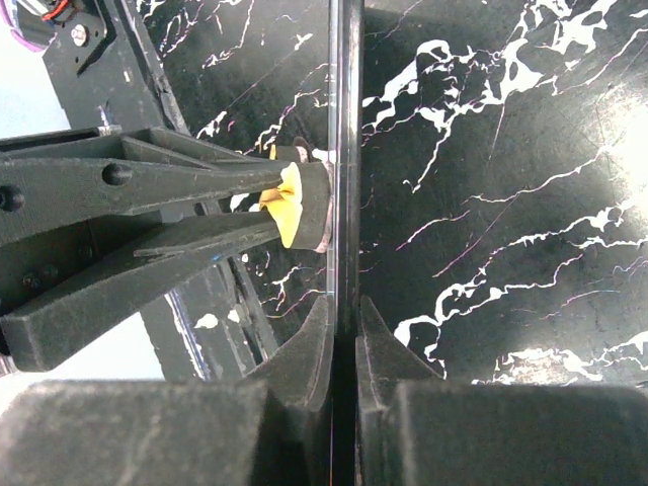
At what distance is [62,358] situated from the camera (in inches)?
5.88

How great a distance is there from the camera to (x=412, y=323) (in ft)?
0.940

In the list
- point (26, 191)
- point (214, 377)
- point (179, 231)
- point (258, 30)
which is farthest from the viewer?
point (214, 377)

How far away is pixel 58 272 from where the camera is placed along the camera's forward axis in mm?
162

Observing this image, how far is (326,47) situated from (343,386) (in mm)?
254

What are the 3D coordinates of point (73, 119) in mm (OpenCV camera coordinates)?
(-259, -127, 471)

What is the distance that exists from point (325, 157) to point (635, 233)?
193 millimetres

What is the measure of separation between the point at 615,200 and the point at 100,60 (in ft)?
1.485

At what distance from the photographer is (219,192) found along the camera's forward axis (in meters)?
0.178

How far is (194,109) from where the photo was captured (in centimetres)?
37.3

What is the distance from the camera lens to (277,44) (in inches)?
12.62

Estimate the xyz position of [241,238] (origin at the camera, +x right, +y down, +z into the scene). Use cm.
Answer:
(-3.4, -0.2, 18.8)

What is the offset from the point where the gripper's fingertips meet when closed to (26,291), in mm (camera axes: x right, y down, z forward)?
(-101, -3, 2)

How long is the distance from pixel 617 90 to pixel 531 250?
0.301 ft

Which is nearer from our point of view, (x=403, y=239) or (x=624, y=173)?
(x=624, y=173)

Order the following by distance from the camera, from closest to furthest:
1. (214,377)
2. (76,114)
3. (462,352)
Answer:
(462,352), (214,377), (76,114)

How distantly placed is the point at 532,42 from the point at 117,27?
365 millimetres

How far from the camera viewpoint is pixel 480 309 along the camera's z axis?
0.261m

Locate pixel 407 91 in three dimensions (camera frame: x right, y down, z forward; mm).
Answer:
(52, -94, 271)

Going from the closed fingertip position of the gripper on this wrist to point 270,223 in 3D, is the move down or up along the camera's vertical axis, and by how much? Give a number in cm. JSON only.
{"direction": "up", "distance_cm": 2.8}

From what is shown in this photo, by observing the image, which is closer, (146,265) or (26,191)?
(26,191)

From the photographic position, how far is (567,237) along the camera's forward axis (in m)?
0.231

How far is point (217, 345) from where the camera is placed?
0.394 m

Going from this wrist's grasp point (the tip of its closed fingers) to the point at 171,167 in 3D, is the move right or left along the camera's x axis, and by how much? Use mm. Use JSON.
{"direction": "left", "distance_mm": 58}

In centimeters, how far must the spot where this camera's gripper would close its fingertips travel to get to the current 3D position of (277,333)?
21.2

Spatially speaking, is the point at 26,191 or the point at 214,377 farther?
the point at 214,377

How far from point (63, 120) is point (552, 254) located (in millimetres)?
491
